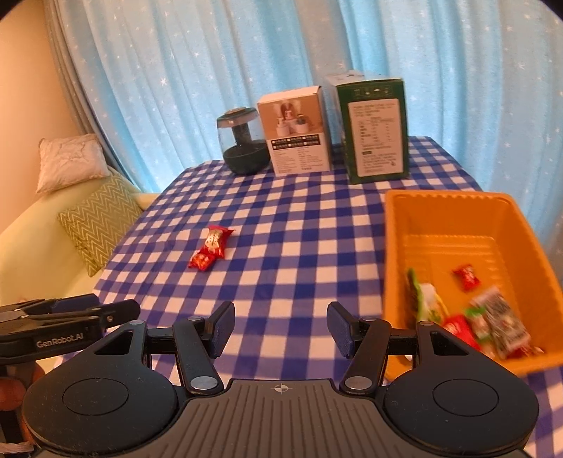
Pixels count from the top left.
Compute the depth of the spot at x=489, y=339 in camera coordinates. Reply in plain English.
Seen from the camera, the spot at x=489, y=339 lies at a depth of 20.2 centimeters.

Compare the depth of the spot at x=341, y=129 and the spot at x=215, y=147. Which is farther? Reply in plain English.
Looking at the spot at x=341, y=129 and the spot at x=215, y=147, the one further back is the spot at x=215, y=147.

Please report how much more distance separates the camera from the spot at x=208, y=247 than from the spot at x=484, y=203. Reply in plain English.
The front-to-back separation from the spot at x=484, y=203 back to the spot at x=208, y=247 is 13.0 centimeters.

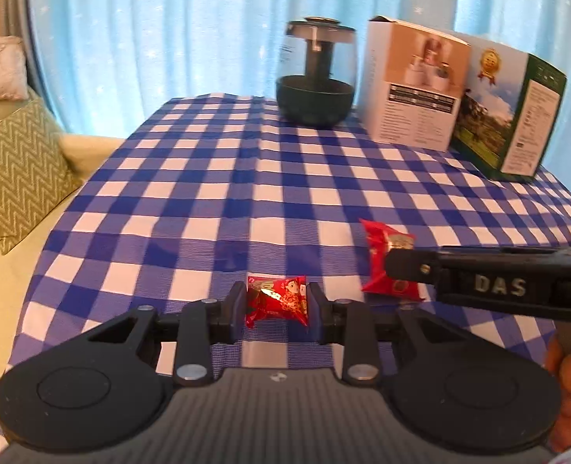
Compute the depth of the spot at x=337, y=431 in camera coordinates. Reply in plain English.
Seen from the camera, the spot at x=337, y=431 lies at a depth of 4.4 centimeters.

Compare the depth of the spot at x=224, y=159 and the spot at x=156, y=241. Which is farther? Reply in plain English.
Looking at the spot at x=224, y=159 and the spot at x=156, y=241, the one further back is the spot at x=224, y=159.

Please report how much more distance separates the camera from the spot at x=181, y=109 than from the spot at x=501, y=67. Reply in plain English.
The front-to-back separation from the spot at x=501, y=67 back to the spot at x=181, y=109 is 17.6 centimeters.

